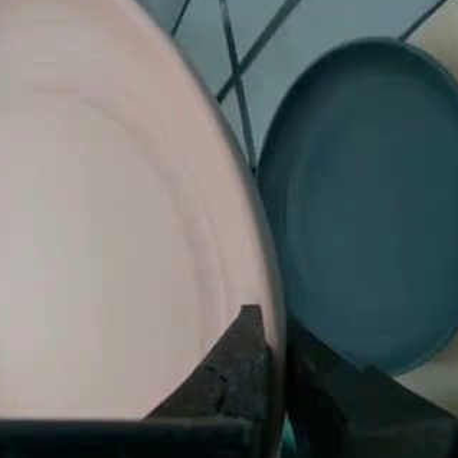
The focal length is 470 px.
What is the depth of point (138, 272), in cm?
14.8
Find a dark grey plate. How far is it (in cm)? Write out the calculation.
Position in the image: (376, 174)
Opposite edges: (345, 46), (419, 363)
Apparent size = √((419 − 345)² + (363 − 46)²) = 326 px
Physical size ≈ 18.4 cm
Distance from the camera = focal length × physical size / apparent size = 470 × 18.4 / 326 = 26.5 cm
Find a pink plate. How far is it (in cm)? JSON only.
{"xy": [65, 257], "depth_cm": 16.5}
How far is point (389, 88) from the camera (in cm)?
26.7
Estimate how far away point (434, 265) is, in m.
0.25
